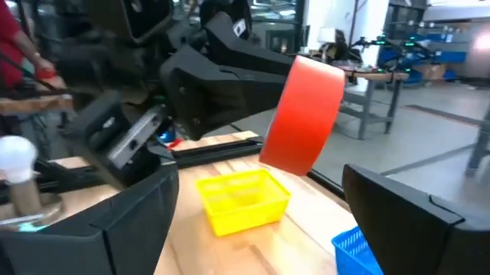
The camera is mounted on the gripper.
1. Does the end effector need a leftward or rightward shift to align with the red roll at (302, 124)?
right
2. Depth to the red roll at (302, 124), please.
about 11 cm
3. up or down, tool frame, gripper line to the red roll at (302, 124), how far
2 cm up
